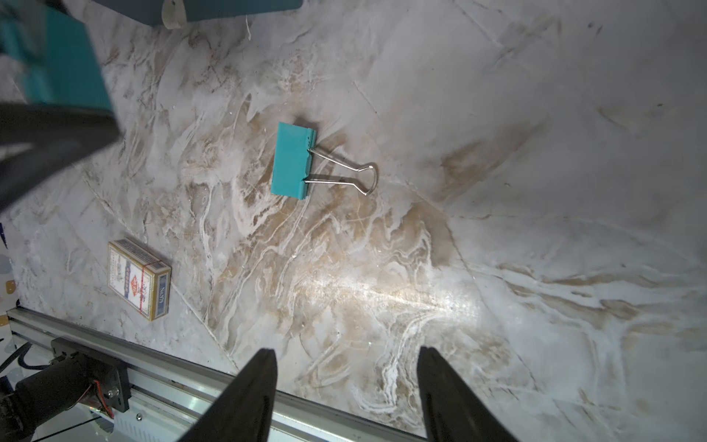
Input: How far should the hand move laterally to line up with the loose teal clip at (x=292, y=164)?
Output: 0.044 m to the left.
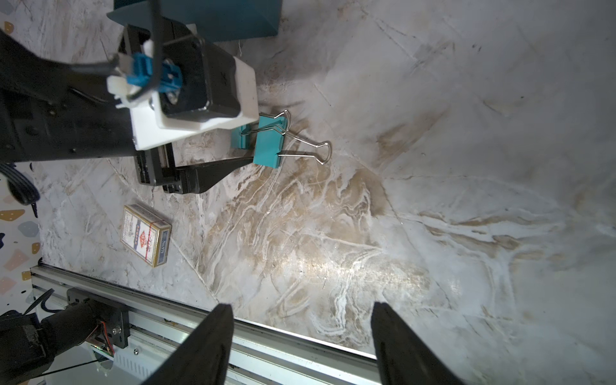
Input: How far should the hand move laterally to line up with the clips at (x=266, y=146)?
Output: 0.041 m to the left.
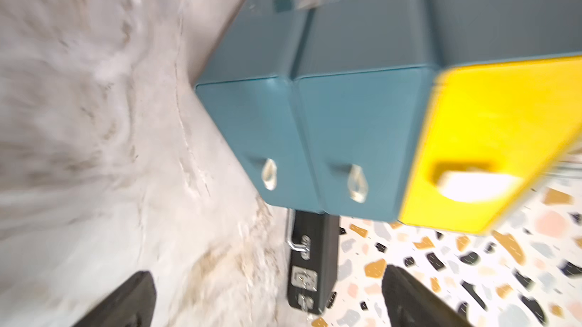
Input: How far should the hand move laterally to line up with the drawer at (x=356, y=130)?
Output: 0.054 m to the right.
